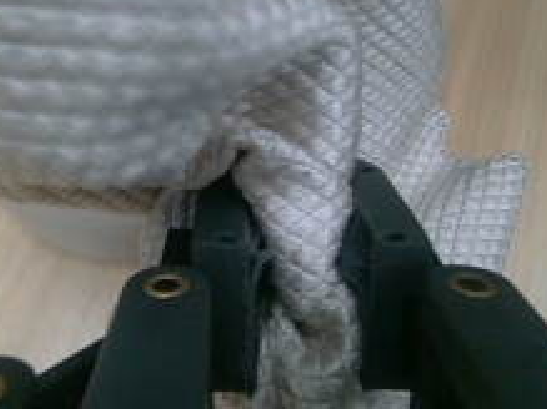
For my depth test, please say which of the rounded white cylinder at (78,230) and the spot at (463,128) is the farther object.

spot at (463,128)

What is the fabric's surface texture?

quilted

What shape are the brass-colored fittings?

round rings

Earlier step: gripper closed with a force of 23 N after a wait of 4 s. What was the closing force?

23 N

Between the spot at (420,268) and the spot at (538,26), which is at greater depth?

spot at (538,26)

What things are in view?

cloth, white object, gripper, wooden surface

